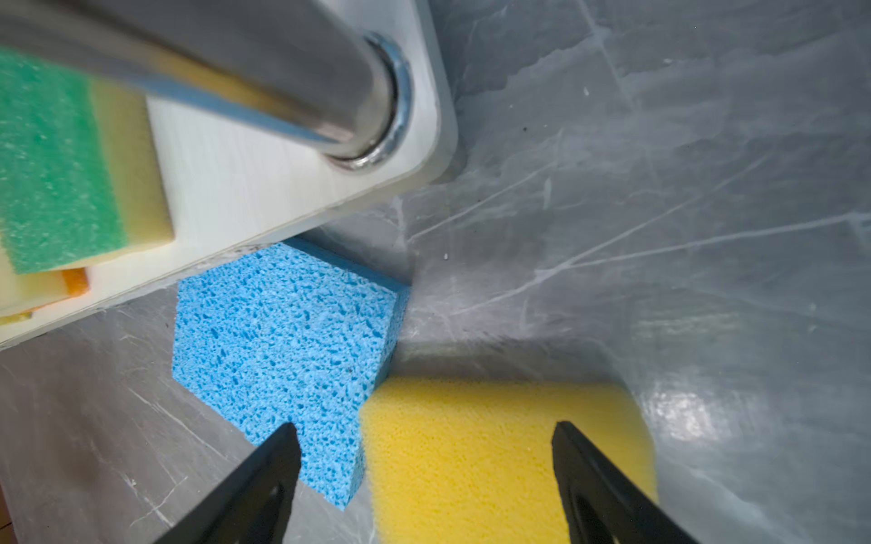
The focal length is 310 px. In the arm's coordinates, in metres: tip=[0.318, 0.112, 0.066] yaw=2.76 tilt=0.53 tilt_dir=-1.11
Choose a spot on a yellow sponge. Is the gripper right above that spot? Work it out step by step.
Yellow sponge: at (455, 439)
Going straight down, the gripper lands at: (469, 362)
Error right in the image ≈ 0.001 m
Error up in the image ≈ -0.020 m
Image right, in the arm's axes = (cos(yaw), sin(yaw)) = (cos(2.76), sin(2.76)) = (-0.928, 0.372)
Image up, in the arm's axes = (-sin(yaw), cos(yaw)) = (-0.372, -0.928)
Move = error right · image right + error up · image up = 0.001 · (-0.928, 0.372) + (-0.020) · (-0.372, -0.928) = (0.007, 0.019) m
New position = tip + move = (0.318, 0.112) + (0.007, 0.019) = (0.325, 0.131) m
Length of the move = √(0.007² + 0.019²) = 0.02025 m
Lined up (within 0.02 m)? 0.02025 ≥ 0.02, so no
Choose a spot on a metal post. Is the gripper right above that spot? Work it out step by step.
Metal post: at (267, 63)
Going straight down, the gripper lands at: (469, 362)
Error right in the image ≈ -0.003 m
Error up in the image ≈ 0.083 m
Image right, in the arm's axes = (cos(yaw), sin(yaw)) = (cos(2.76), sin(2.76)) = (-0.928, 0.372)
Image up, in the arm's axes = (-sin(yaw), cos(yaw)) = (-0.372, -0.928)
Move = error right · image right + error up · image up = -0.003 · (-0.928, 0.372) + 0.083 · (-0.372, -0.928) = (-0.028, -0.078) m
New position = tip + move = (0.318, 0.112) + (-0.028, -0.078) = (0.290, 0.034) m
Length of the move = √((-0.028)² + (-0.078)²) = 0.083 m
Lined up (within 0.02 m)? 0.083 ≥ 0.02, so no
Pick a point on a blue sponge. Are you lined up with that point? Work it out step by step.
Blue sponge: at (288, 320)
Going straight down, the gripper lands at: (469, 362)
Error right in the image ≈ -0.097 m
Error up in the image ≈ 0.013 m
Image right, in the arm's axes = (cos(yaw), sin(yaw)) = (cos(2.76), sin(2.76)) = (-0.928, 0.372)
Image up, in the arm's axes = (-sin(yaw), cos(yaw)) = (-0.372, -0.928)
Move = error right · image right + error up · image up = -0.097 · (-0.928, 0.372) + 0.013 · (-0.372, -0.928) = (0.085, -0.048) m
New position = tip + move = (0.318, 0.112) + (0.085, -0.048) = (0.403, 0.064) m
Length of the move = √(0.085² + (-0.048)²) = 0.098 m
Lined up (within 0.02 m)? 0.098 ≥ 0.02, so no
